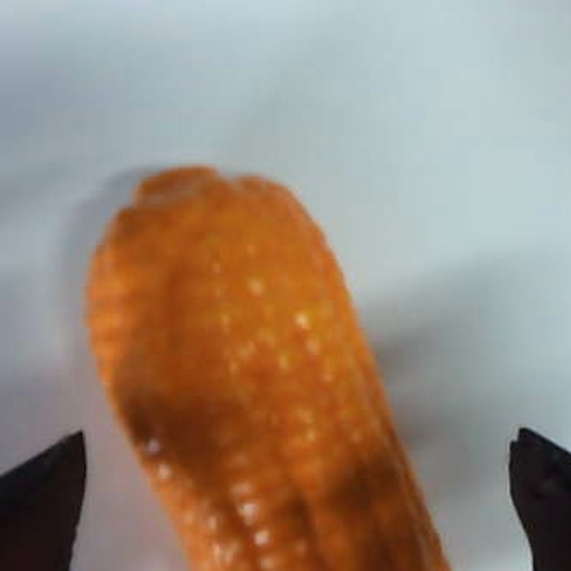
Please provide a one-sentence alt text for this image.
An orange ear of corn lies on a pale surface between two dark gripper tips.
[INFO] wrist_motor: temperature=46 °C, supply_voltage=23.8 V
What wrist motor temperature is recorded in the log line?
46 °C
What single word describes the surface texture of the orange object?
Bumpy
distance camera the orange ribbed corn at x=273, y=474
Report lengths in centimetres. No need to be exact. Reply in plain English.
Around 13 cm.
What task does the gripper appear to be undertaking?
Approaching an object to grasp it
